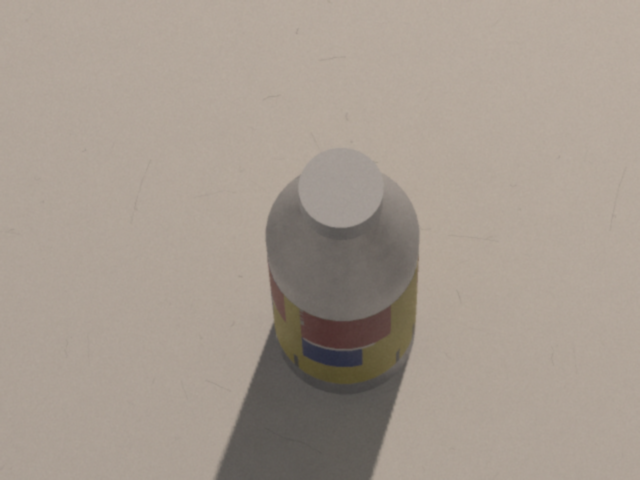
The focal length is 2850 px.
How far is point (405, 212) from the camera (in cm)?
103.8
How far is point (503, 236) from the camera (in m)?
1.164
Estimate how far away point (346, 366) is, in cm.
110.6
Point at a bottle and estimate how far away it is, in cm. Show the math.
Location: (343, 273)
Edge pixels: (269, 270), (417, 270)
Span in the image = 417 − 269 = 148 px
Real span ≈ 5.5 cm
Depth = focal length × real span ÷ span in the image = 2850 × 5.5 ÷ 148 = 105.9 cm
